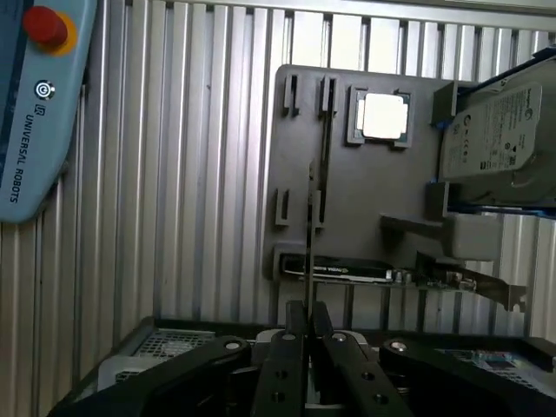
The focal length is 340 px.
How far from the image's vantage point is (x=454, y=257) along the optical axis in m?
0.215

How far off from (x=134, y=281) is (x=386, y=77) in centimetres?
32.8

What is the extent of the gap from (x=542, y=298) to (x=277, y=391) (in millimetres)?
415

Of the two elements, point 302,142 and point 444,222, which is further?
point 302,142

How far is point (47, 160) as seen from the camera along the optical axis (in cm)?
30.2

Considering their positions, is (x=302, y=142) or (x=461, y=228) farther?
(x=302, y=142)

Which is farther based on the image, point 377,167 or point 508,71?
point 377,167

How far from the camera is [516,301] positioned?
235 millimetres

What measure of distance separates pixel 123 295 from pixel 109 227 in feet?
0.233

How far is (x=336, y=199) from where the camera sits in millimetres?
346

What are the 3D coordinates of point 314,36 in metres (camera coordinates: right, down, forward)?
(0.038, -0.180, 0.347)

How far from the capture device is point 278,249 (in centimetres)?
31.9

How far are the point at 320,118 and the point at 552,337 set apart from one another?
348 millimetres

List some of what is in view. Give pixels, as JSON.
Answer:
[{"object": "ram", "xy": [308, 234]}]

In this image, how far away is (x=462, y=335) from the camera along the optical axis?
0.350m

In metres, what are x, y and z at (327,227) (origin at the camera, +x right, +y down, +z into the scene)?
(0.050, 0.015, 0.346)

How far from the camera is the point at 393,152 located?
347 mm

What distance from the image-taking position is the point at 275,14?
344mm
